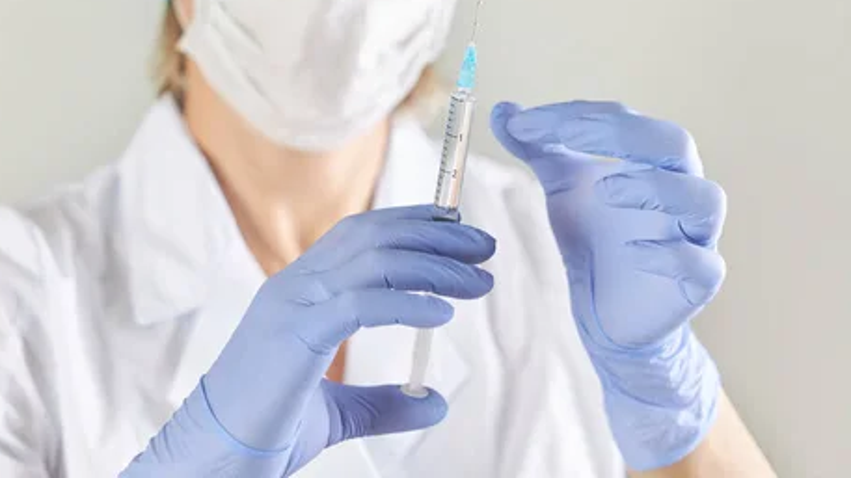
For my lab report, what is the width of the syringe barrel at (455, 151) (centimeters)? Just the number.

1.1

What's the camera depth reading for the blue latex glove at (630, 263) (centimeters)? Just the number.

69.5

